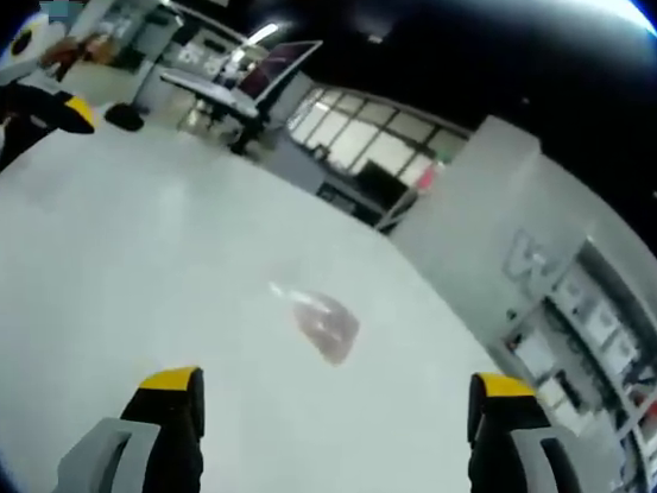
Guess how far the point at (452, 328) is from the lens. 65.9 centimeters
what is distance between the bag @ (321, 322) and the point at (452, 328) 55.1 centimeters
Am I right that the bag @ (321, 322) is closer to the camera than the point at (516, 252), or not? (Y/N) Y
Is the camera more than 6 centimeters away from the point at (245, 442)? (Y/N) Y
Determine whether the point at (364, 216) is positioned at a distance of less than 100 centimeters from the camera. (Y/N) N
